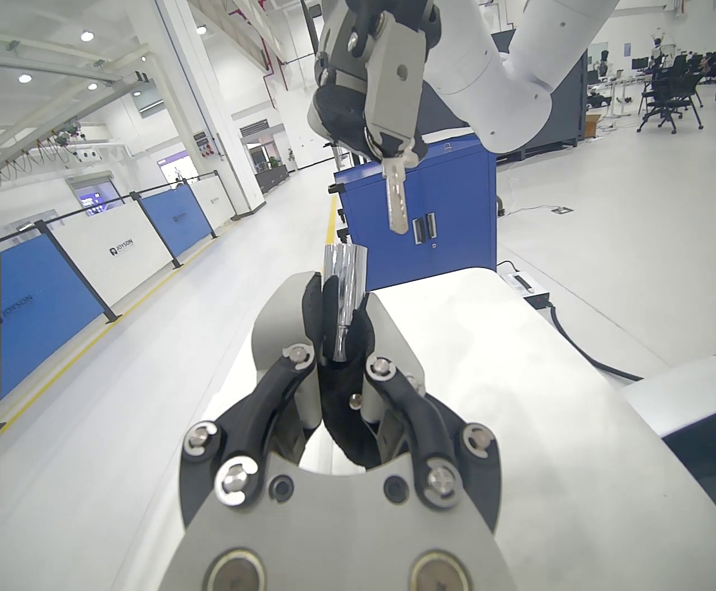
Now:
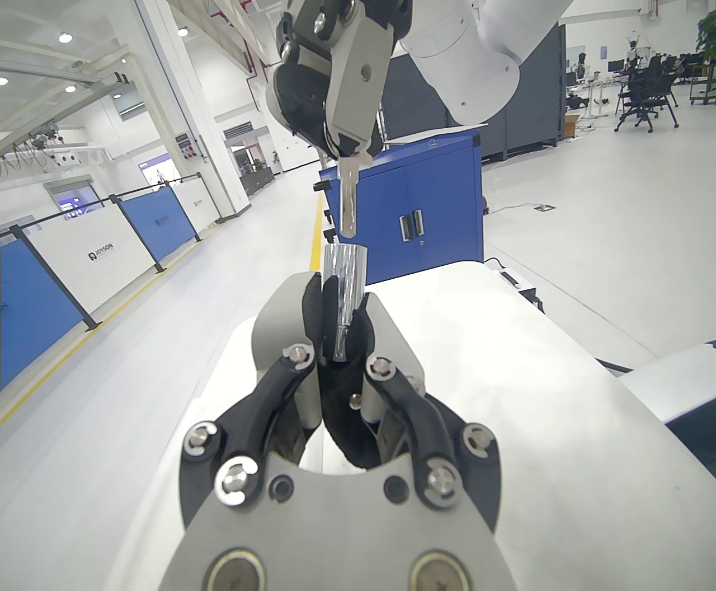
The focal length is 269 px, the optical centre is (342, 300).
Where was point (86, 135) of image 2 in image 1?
[107, 131]
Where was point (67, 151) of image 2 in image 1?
[88, 147]
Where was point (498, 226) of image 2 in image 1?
[513, 229]
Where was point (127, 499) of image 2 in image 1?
[144, 485]
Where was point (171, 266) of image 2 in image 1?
[188, 262]
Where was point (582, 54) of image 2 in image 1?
[604, 51]
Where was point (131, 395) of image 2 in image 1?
[149, 386]
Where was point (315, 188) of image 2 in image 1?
[330, 190]
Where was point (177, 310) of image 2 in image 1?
[193, 305]
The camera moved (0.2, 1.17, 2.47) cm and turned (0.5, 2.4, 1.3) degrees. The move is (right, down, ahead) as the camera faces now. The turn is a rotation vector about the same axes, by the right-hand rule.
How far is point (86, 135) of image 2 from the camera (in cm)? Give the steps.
Same point in image 1: (107, 131)
Lens distortion: too large to triangulate
Depth ≈ 484.6 cm
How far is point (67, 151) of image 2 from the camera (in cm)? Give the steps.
Same point in image 1: (88, 147)
Lens distortion: too large to triangulate
Depth ≈ 427.9 cm
